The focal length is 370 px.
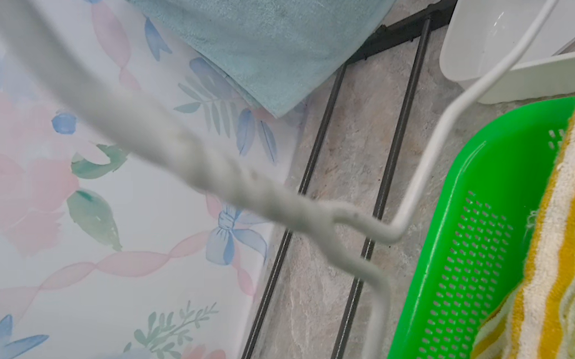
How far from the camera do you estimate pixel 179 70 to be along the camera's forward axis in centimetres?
67.9

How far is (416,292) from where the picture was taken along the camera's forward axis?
0.909ft

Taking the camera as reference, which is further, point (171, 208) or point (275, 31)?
point (171, 208)

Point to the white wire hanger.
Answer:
(428, 163)

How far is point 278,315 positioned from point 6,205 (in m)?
0.36

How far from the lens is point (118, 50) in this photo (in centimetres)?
63.1

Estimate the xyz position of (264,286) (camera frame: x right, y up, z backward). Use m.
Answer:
(-0.036, -0.173, -0.640)

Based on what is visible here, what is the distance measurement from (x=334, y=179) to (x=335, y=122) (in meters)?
0.12

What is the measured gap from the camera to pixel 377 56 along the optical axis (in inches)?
26.04

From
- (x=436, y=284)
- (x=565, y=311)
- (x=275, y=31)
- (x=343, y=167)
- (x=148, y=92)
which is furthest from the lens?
(x=148, y=92)

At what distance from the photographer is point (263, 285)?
64.2cm

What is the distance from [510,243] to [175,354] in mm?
499

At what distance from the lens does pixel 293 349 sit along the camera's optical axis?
0.51m

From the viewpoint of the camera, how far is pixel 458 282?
11.29 inches

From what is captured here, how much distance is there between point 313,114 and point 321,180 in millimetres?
171

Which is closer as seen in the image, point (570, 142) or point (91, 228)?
point (570, 142)

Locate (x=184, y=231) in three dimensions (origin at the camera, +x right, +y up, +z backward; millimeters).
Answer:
(-157, -81, -631)

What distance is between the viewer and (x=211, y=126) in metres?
0.69
